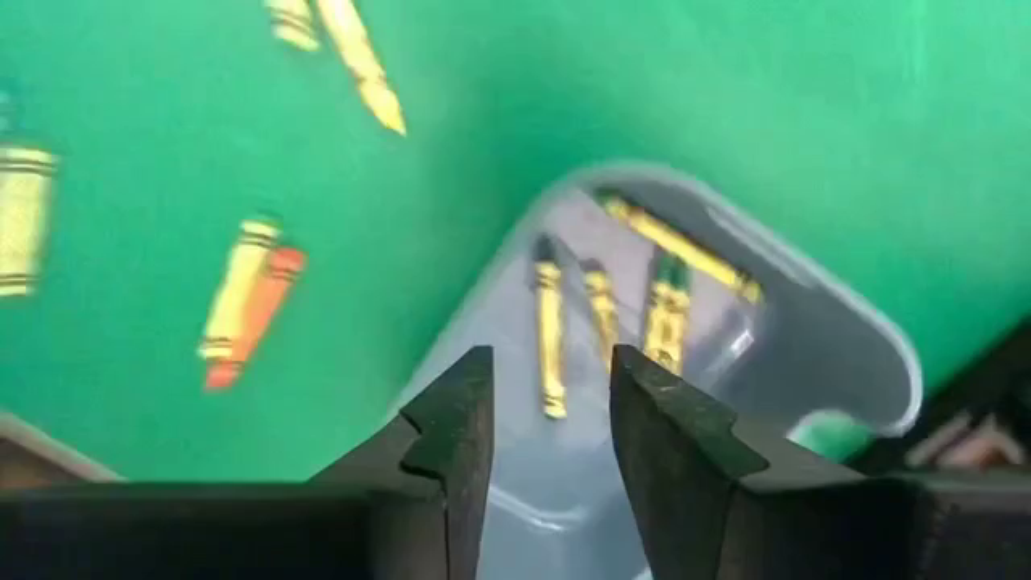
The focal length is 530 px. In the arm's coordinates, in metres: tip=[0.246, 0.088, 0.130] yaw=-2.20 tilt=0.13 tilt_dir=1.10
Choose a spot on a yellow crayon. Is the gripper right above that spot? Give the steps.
Yellow crayon: at (26, 163)
Where the gripper would land: (573, 217)
Gap right in the image ≈ -0.250 m
Gap up in the image ≈ 0.021 m
Image right, in the arm's axes = (cos(yaw), sin(yaw)) = (cos(-2.20), sin(-2.20)) = (-0.589, -0.808)
Image up, in the arm's axes = (-sin(yaw), cos(yaw)) = (0.808, -0.589)
Move = gap right × image right + gap up × image up = -0.250 × (-0.589, -0.808) + 0.021 × (0.808, -0.589) = (0.164, 0.190) m
Target = tip + move = (0.246, 0.088) + (0.164, 0.190) = (0.410, 0.278) m
Length of the move = √(0.164² + 0.190²) = 0.251 m
Lined up (within 0.02 m)? 0.251 ≥ 0.02, so no
